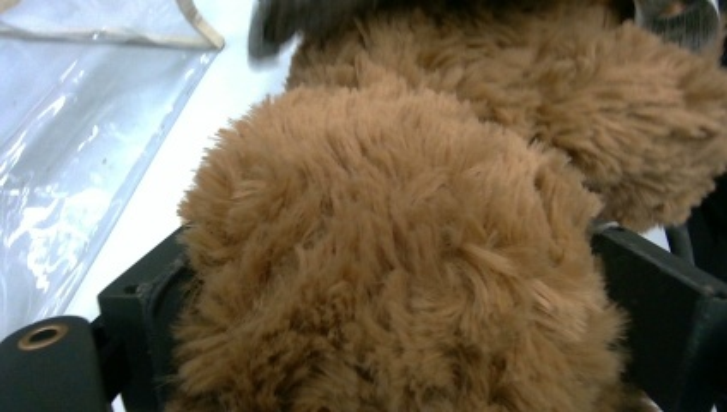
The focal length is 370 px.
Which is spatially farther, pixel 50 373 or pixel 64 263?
pixel 64 263

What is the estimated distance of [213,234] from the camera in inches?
2.78

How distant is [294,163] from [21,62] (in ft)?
1.15

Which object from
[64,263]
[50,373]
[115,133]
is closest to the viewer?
[50,373]

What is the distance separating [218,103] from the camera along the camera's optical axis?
0.838 ft

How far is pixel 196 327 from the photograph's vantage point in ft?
0.22

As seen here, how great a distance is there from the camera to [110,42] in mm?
296

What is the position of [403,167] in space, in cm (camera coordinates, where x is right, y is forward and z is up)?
(0.7, 6.7, 0.7)

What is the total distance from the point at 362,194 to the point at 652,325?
2.34 inches

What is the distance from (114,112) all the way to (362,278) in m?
0.27

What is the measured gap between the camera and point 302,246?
6.5 cm

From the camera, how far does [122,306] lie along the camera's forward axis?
61 mm

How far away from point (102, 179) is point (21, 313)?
8.2 centimetres

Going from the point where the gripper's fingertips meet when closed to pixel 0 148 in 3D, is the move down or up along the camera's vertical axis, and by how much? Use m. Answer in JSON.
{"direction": "up", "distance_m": 0.046}

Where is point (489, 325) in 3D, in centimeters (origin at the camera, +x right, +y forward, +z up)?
(2.0, 5.8, -1.9)

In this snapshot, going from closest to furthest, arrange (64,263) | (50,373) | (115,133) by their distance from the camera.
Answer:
1. (50,373)
2. (64,263)
3. (115,133)

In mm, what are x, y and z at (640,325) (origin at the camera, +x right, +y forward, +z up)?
(53, 71, -23)

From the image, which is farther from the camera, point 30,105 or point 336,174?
point 30,105

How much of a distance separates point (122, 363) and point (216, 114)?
0.22 meters

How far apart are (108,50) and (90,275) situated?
19.3 centimetres

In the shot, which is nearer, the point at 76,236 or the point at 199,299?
the point at 199,299

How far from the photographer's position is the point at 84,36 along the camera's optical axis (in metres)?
0.30

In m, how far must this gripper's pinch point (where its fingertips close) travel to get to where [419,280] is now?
0.05

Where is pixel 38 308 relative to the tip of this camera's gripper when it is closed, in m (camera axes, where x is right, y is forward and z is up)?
(-0.176, 0.075, -0.044)

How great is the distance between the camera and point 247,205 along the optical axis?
69 mm

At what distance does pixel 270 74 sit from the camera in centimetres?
26.8

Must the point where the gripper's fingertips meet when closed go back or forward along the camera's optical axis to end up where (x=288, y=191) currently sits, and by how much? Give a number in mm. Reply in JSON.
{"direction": "back", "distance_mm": 46}
